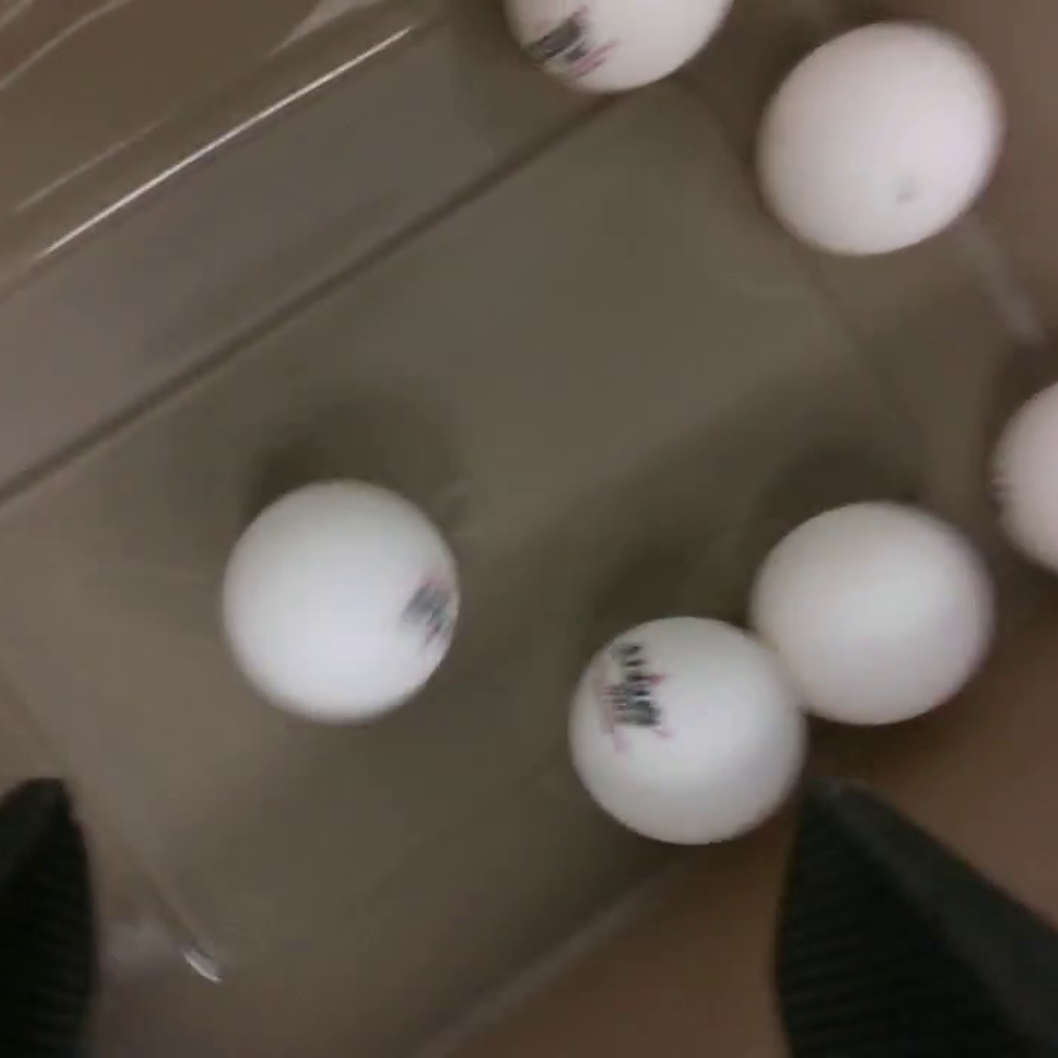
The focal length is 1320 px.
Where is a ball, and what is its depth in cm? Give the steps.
Pixel: (686, 714)
Edge pixels: (633, 629), (736, 834)
Apparent size = √((736 - 633)² + (834 - 629)²) = 229 px
True size ≈ 4.1 cm
Depth = focal length · true size / apparent size = 1320 · 4.1 / 229 = 23.6 cm
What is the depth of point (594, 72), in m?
0.25
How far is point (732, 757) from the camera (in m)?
0.24
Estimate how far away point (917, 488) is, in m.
0.28
